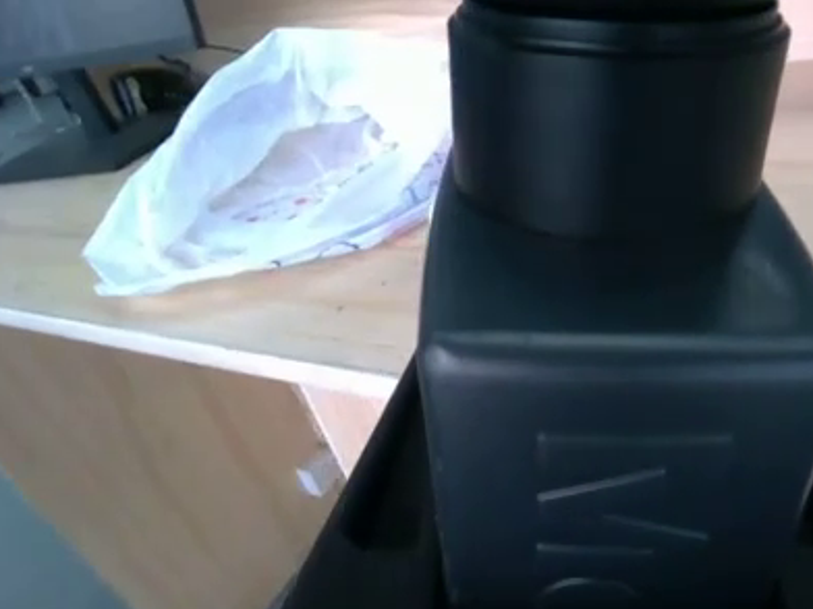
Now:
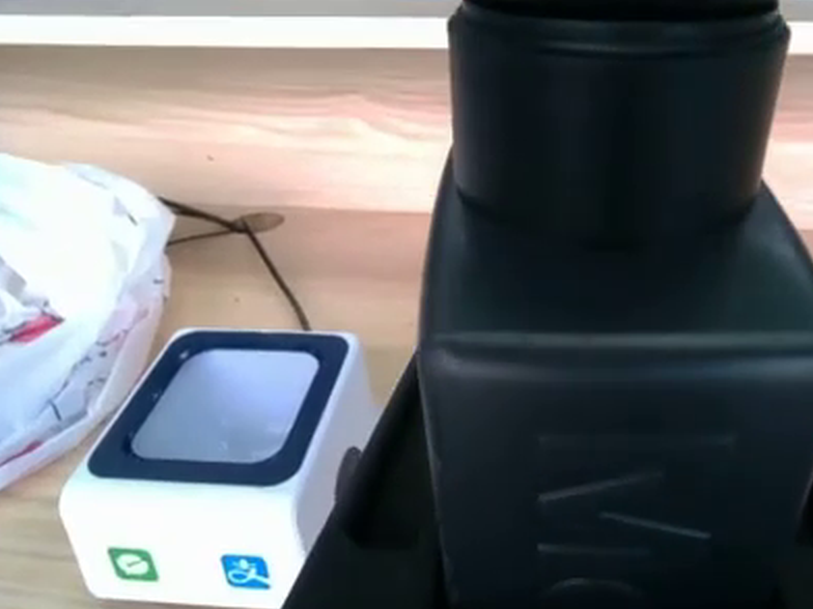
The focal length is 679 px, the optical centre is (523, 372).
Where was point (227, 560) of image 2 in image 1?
hidden
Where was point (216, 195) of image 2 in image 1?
hidden
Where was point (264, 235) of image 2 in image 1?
hidden
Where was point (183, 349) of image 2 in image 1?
hidden
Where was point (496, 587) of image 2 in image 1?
on the gripper
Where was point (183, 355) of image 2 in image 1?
hidden
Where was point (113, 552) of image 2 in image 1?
hidden
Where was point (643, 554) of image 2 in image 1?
on the gripper
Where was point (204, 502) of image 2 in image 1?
hidden
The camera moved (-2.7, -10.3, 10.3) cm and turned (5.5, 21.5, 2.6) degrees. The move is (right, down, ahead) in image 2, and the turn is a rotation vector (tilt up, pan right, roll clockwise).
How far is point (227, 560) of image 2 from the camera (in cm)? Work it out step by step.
Same point in image 1: hidden, so can't triangulate
Depth ≈ 25.8 cm
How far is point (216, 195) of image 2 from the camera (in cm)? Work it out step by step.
Same point in image 1: hidden, so can't triangulate
Depth ≈ 66.2 cm
